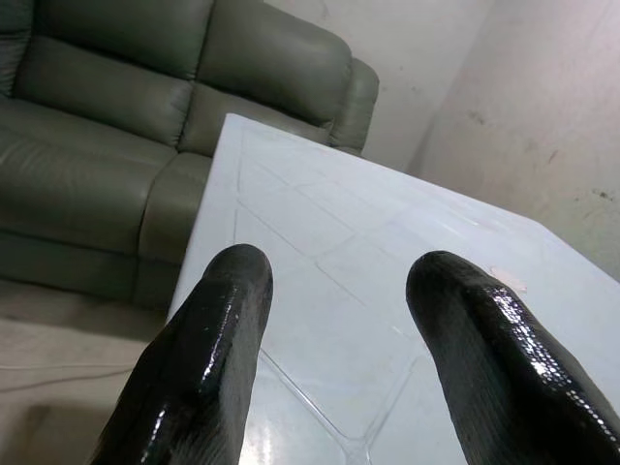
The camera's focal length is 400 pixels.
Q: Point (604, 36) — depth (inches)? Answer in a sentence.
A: In camera coordinates, point (604, 36) has a depth of 42.8 inches.
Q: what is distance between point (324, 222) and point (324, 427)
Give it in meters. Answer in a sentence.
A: The estimated distance from point (324, 427) to point (324, 222) is 0.259 meters.
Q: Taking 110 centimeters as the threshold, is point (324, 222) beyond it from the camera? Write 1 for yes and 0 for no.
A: 0
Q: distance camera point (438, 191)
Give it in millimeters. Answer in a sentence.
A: From the viewpoint of this photo, point (438, 191) is 784 millimeters away.
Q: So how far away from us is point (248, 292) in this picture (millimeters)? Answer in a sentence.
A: The range from the camera to point (248, 292) is 78 millimeters.
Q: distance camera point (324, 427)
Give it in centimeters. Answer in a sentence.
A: From where the picture was taken, point (324, 427) is about 19.0 centimeters away.
